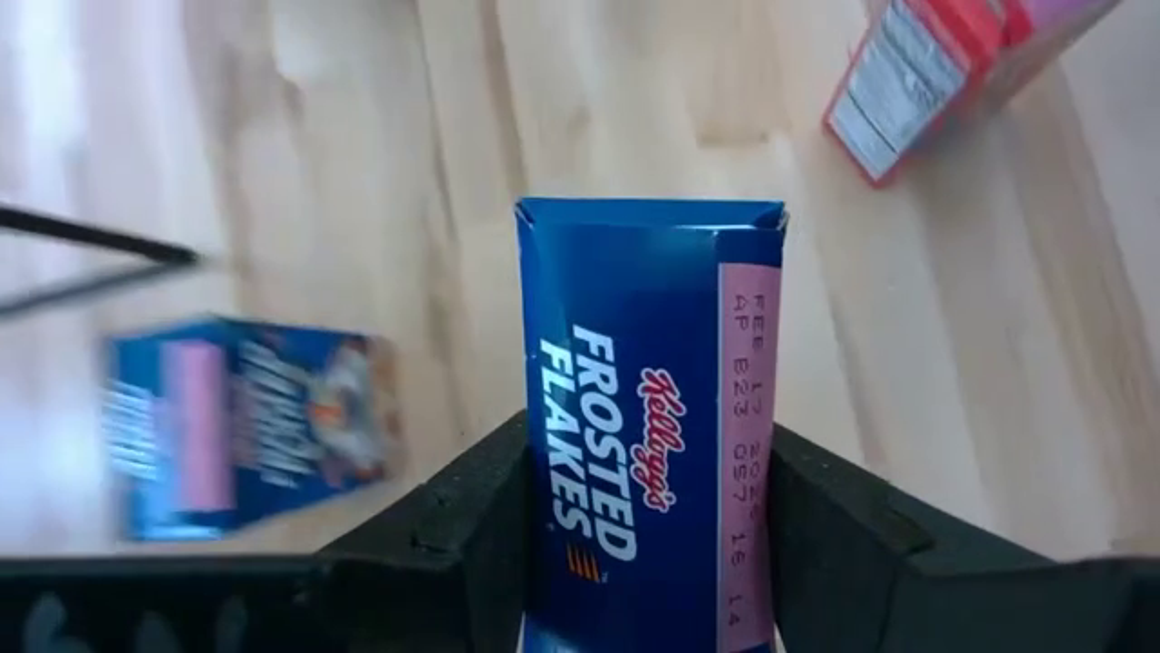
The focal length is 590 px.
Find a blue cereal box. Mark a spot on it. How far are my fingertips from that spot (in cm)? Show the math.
Where the fingertips would meet: pixel (639, 435), depth ≈ 11.0 cm
Blue cereal box: pixel (649, 272), depth ≈ 7.9 cm
Ahead = object depth - fingertip depth = 7.9 - 11.0 = -3.1 cm
Right of the fingertips ≈ -0.1 cm
Down from the fingertips ≈ -2.7 cm
Distance = sqrt(ahead^2 + right^2 + down^2) = sqrt((-3.1)^2 + (-0.1)^2 + (-2.7)^2) = 4.1 cm
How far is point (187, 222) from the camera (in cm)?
33.6
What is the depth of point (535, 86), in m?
0.306
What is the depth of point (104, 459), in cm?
33.4
